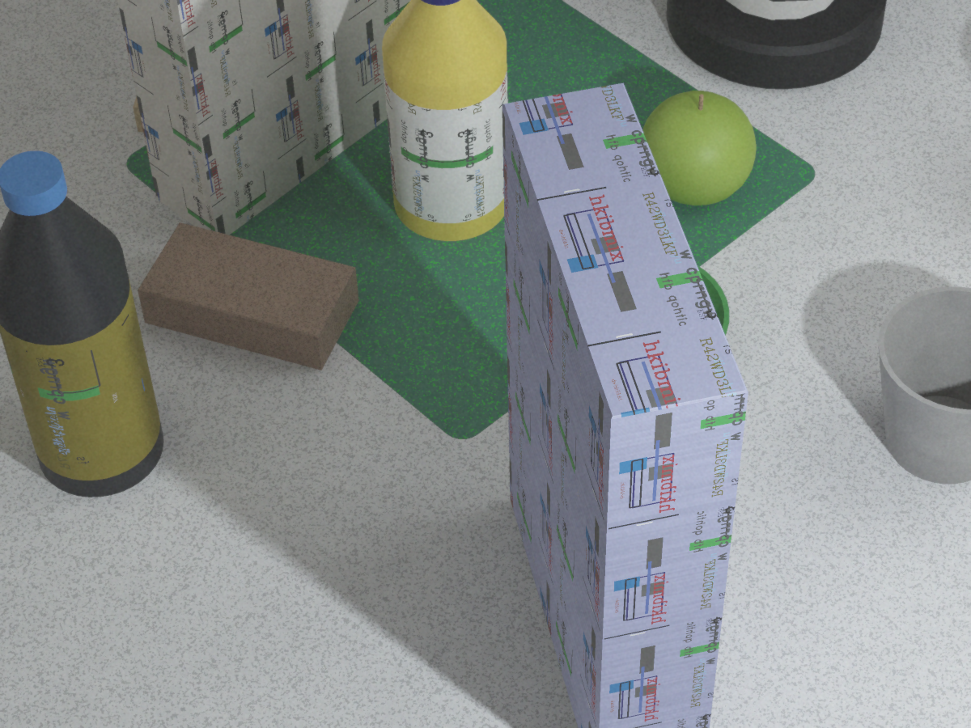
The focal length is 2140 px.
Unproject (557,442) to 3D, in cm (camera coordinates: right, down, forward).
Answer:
(3.1, 3.4, 93.5)

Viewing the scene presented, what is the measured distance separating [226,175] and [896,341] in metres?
0.389

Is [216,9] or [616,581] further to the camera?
[216,9]

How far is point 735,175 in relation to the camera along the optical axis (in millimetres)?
1229

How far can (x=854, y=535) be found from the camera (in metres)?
1.108

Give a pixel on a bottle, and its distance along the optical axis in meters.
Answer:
(73, 336), 1.037 meters

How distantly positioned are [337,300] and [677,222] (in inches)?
14.10

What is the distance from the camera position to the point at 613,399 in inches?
31.65

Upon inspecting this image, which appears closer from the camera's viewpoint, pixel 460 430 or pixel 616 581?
pixel 616 581

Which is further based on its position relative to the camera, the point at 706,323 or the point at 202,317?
the point at 202,317

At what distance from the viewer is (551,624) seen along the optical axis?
1.062 m

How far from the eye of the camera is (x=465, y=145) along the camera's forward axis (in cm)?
119.2

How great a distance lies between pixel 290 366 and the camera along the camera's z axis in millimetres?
1190

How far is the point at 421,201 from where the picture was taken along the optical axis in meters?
1.230

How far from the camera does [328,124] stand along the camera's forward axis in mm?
1271

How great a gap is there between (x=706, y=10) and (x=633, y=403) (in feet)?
1.888

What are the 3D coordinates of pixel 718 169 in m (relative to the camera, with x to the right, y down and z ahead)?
(0.133, -0.111, 1.221)

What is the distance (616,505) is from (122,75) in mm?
625
